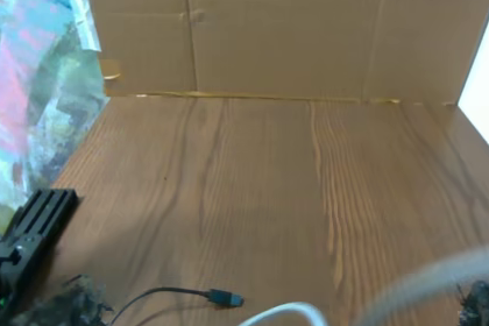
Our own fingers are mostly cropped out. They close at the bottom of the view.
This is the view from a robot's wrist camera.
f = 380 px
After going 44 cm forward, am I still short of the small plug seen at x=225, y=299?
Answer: No
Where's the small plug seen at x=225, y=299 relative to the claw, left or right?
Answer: left
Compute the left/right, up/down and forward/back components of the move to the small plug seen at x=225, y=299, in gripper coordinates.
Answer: Left 5.6 cm; down 24.5 cm; forward 28.3 cm
